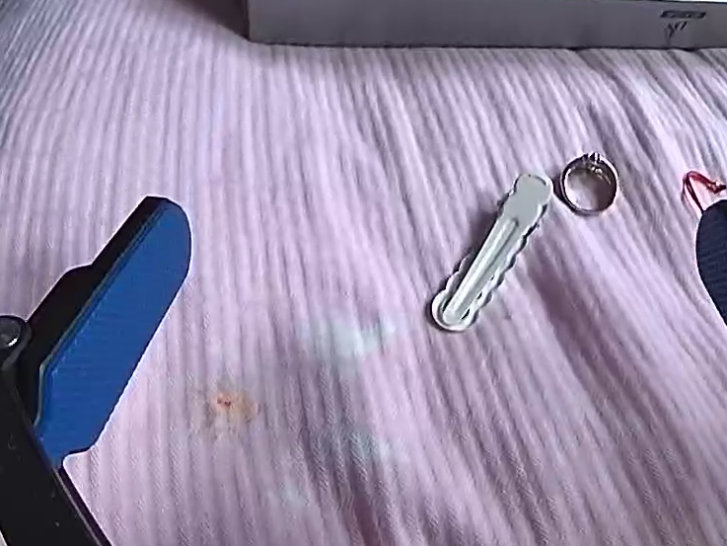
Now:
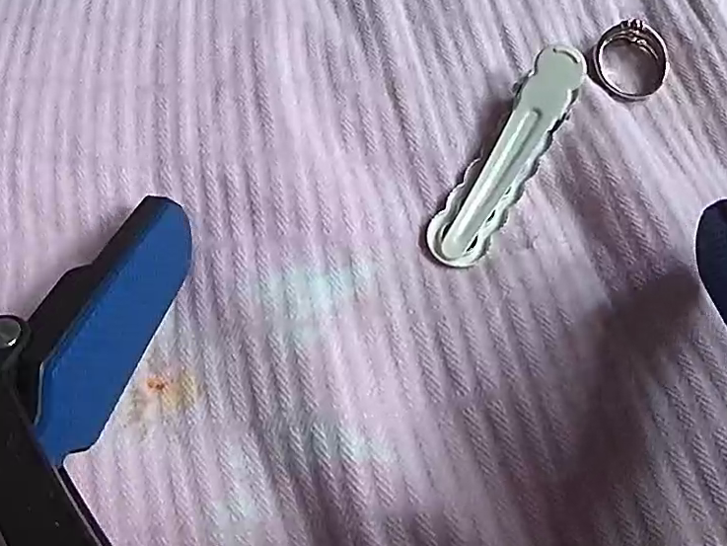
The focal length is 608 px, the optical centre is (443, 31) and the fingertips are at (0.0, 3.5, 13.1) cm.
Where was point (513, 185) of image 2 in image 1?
[496, 274]
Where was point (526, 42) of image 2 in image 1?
[508, 169]
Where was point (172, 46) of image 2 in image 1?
[236, 153]
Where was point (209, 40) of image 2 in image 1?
[266, 151]
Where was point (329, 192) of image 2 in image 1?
[361, 270]
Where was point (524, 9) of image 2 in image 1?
[507, 143]
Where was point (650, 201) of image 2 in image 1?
[599, 290]
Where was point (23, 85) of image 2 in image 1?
[116, 170]
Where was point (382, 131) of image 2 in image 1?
[398, 230]
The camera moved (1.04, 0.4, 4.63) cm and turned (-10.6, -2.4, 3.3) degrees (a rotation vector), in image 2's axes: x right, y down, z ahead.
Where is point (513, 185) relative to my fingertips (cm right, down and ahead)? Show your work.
Match in image 1: (496, 274)
Lens distortion: too large to triangulate
Estimated depth ~ 12.5 cm
Right of the camera = (x - centre x) * depth / focal length = (513 - 443) * 12.5 / 608 = 1.4 cm
Down from the camera = (y - centre y) * depth / focal length = (185 - 31) * 12.5 / 608 = 3.2 cm
Offset = (right, down, depth) - fingertips = (1.4, 3.2, 12.5) - (0.0, 3.5, 13.1) = (1.4, -0.3, -0.6) cm
Would the fingertips close on that exact spot? yes
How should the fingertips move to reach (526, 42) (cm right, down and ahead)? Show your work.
Match in image 1: (508, 169)
Lens distortion: too large to triangulate
Estimated depth ~ 15.5 cm
Right of the camera = (x - centre x) * depth / focal length = (526 - 443) * 15.5 / 608 = 2.1 cm
Down from the camera = (y - centre y) * depth / focal length = (42 - 31) * 15.5 / 608 = 0.3 cm
Offset = (right, down, depth) - fingertips = (2.1, 0.3, 15.5) - (0.0, 3.5, 13.1) = (2.1, -3.2, 2.4) cm
Would the fingertips close on that exact spot? no
